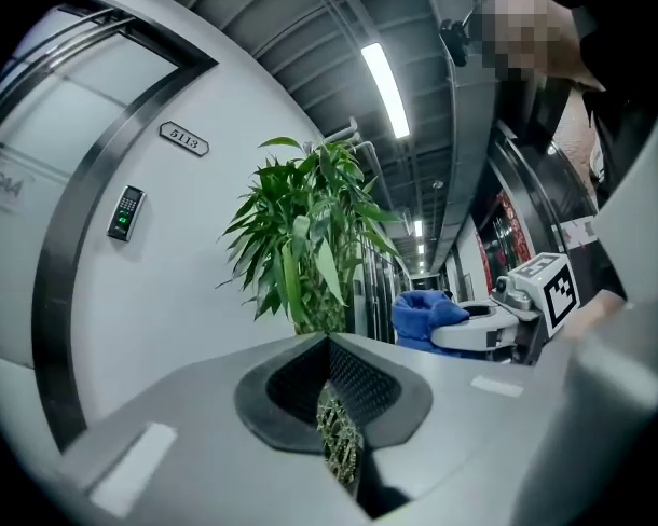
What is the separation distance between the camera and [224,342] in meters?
0.580

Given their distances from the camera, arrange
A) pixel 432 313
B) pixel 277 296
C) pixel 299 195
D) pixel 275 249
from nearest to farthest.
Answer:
pixel 432 313 < pixel 275 249 < pixel 299 195 < pixel 277 296

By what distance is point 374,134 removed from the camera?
1.870 meters

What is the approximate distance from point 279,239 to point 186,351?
0.560 meters

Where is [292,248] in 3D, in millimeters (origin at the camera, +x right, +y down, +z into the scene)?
(-77, -31, 340)

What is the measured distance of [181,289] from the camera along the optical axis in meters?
0.473

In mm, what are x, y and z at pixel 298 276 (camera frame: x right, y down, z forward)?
(-68, 30, 357)

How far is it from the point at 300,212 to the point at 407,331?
0.466m

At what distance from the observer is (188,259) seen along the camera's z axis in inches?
20.00

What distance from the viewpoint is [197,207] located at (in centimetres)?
55.4

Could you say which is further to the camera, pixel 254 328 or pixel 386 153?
pixel 386 153

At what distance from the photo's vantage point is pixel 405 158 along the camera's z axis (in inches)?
85.91

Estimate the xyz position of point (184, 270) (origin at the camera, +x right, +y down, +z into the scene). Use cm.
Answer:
(-54.3, 3.3, 49.3)

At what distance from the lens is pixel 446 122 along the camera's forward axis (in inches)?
59.27

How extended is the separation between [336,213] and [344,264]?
0.549 ft

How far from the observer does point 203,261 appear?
560mm

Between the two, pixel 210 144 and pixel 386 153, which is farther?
pixel 386 153

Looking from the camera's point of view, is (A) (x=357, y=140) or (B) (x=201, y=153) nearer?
(B) (x=201, y=153)

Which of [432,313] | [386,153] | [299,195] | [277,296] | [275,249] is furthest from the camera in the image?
[386,153]

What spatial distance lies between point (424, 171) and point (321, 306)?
3107 millimetres

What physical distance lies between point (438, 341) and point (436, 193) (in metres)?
3.809

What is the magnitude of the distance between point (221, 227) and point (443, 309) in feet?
2.669

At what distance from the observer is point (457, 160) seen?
180.4 cm
